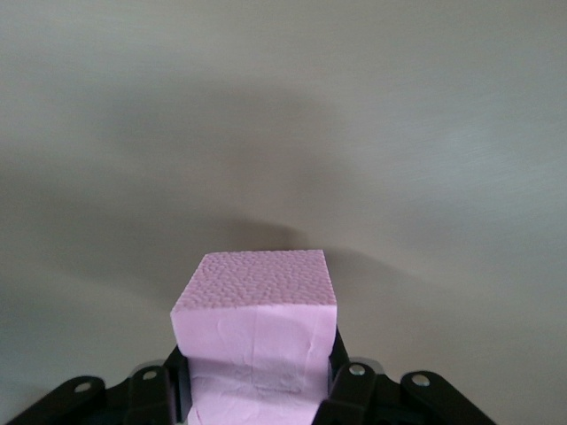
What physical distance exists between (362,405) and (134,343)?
0.640 ft

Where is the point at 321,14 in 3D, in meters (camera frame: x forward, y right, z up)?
(0.180, 0.019, 0.106)

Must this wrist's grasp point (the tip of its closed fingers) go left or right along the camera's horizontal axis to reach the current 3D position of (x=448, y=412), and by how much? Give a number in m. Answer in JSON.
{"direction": "right", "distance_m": 0.055}

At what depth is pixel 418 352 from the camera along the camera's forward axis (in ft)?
0.721

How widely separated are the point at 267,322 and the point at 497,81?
0.172m

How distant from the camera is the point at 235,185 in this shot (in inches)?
8.06

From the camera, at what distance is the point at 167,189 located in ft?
0.685

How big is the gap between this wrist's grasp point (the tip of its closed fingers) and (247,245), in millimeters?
64

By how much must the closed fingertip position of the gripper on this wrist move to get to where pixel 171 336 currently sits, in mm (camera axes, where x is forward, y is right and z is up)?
(68, -67, -24)

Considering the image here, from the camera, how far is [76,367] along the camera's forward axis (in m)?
0.243

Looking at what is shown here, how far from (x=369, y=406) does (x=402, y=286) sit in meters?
0.128

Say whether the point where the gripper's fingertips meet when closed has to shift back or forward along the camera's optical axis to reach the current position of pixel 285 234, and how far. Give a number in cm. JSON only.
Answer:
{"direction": "forward", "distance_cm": 4.5}

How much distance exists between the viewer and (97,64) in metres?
0.196

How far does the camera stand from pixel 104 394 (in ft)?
0.355

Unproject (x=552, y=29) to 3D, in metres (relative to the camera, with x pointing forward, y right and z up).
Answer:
(0.173, 0.135, 0.093)

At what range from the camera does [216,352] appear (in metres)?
0.122

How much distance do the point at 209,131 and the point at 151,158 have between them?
40 millimetres

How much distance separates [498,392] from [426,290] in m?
0.088

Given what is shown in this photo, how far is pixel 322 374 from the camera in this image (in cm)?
12.5

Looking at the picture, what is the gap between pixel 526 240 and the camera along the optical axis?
198 mm

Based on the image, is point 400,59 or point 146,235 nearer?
point 400,59

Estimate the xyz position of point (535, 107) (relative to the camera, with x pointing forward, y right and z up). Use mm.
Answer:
(181, 133, 57)

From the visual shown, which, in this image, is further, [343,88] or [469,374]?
[469,374]

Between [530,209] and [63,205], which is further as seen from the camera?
[63,205]

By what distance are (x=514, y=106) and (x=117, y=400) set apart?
0.734 ft
